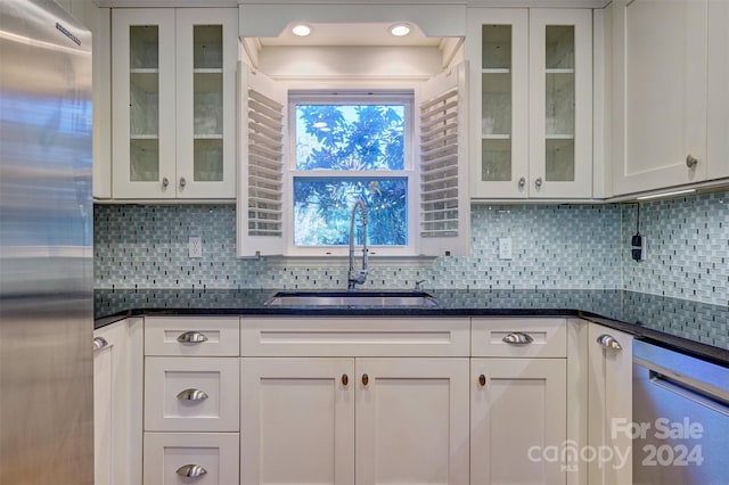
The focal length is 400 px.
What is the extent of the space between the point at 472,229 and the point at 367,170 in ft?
2.16

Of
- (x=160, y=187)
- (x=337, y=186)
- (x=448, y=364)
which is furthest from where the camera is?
(x=337, y=186)

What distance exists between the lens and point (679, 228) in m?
1.79

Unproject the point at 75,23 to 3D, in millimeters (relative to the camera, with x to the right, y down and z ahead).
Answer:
(-738, -560, 1022)

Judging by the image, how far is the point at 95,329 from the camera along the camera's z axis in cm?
135

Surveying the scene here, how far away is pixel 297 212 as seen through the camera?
7.36 feet

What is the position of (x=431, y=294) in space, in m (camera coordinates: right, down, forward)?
(0.34, 0.26, 2.04)

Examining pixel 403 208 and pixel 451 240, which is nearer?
pixel 451 240

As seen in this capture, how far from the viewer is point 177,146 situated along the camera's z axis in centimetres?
186

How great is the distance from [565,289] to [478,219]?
1.93ft

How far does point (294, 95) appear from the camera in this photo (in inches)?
87.4

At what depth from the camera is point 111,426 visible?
5.01 ft

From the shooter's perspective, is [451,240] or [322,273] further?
[322,273]

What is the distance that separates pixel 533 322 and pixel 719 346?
0.60 m

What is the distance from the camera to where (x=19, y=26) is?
82 centimetres

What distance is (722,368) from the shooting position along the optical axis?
0.97 meters

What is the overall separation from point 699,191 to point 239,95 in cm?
193

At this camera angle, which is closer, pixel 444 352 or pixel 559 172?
pixel 444 352

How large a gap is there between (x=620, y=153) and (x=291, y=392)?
174 centimetres

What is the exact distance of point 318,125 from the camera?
7.38ft

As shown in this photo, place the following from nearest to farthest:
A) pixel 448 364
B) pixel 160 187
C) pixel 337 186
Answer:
pixel 448 364 < pixel 160 187 < pixel 337 186

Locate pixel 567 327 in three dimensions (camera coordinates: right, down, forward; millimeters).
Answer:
(806, 336, 1586)

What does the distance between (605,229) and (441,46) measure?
1.32m
